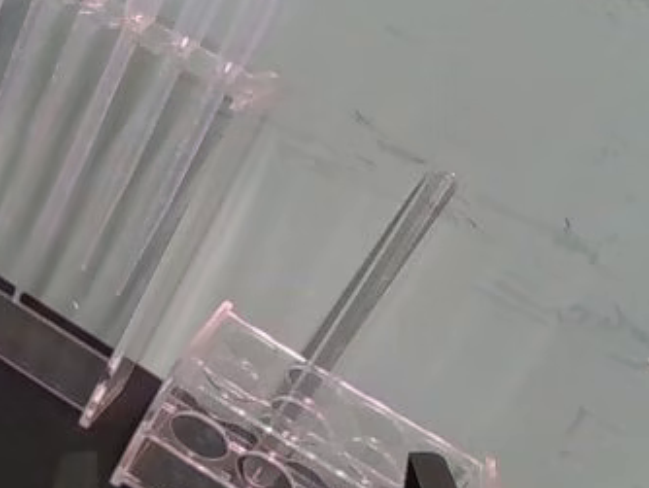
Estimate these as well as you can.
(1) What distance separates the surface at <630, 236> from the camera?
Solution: 14.5 in
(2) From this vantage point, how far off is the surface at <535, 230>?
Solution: 14.8 in
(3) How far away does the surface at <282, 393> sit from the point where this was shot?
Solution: 16.4 in
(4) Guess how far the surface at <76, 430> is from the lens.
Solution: 13.9 in
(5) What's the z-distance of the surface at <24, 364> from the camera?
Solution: 14.5 in
